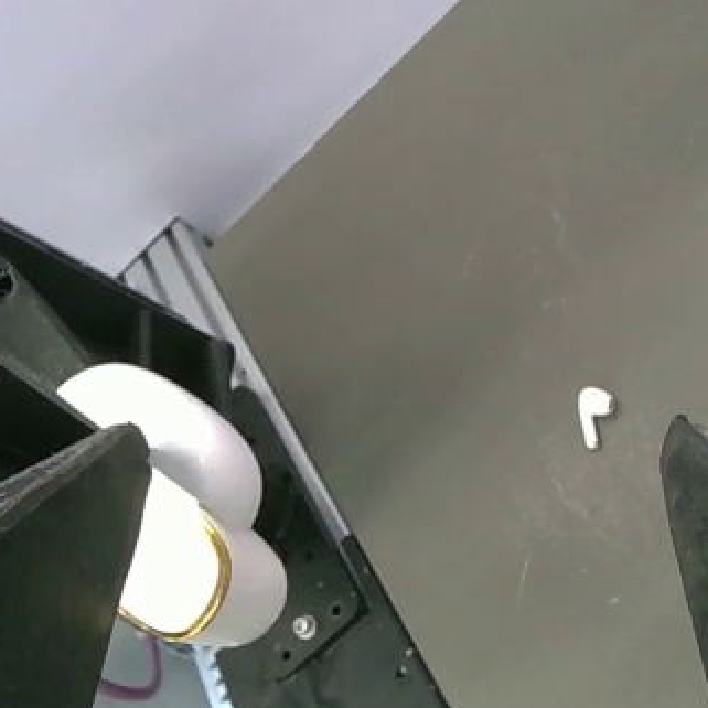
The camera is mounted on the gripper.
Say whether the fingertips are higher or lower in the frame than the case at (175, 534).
In the frame, the fingertips appear higher than the case at (175, 534).

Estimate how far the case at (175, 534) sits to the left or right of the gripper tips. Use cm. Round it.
Something like 4 cm left.

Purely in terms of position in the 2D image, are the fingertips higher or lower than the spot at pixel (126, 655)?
In the 2D image, the fingertips appear higher than the spot at pixel (126, 655).

